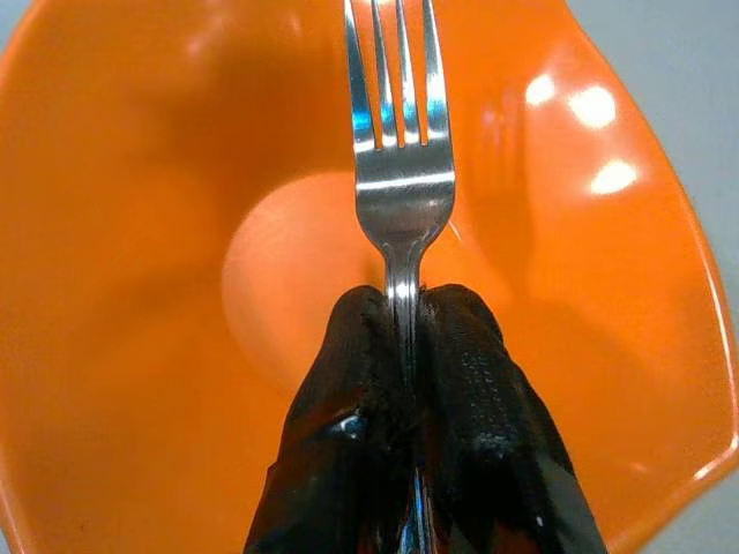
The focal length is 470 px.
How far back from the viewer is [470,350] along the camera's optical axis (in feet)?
0.23

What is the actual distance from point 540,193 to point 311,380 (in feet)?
0.44

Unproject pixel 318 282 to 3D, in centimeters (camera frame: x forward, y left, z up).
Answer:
(18.6, 1.9, -0.4)

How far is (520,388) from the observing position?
64 mm

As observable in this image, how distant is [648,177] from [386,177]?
105 mm

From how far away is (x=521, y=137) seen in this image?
0.573 feet

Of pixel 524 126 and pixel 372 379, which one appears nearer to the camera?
pixel 372 379

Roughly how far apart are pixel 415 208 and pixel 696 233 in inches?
4.06

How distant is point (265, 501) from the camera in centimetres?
6.0

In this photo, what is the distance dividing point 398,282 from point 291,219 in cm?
9.8

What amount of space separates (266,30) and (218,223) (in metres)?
0.07

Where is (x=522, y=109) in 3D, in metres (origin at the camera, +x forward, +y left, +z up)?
(0.173, -0.058, 0.061)

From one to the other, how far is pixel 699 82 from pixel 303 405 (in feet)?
0.76

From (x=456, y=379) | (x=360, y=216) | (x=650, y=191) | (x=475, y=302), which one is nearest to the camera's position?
(x=456, y=379)

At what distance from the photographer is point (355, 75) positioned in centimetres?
11.4

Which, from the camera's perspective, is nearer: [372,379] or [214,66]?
[372,379]

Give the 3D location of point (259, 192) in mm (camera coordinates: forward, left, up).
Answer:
(190, 43, 33)

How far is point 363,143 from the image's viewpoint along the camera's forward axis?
0.12m

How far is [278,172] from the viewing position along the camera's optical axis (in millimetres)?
192

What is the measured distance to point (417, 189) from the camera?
0.368 ft

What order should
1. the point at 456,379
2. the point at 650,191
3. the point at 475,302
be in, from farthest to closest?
the point at 650,191
the point at 475,302
the point at 456,379

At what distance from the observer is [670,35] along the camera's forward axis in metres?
0.21

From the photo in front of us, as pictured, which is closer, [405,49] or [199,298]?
[405,49]
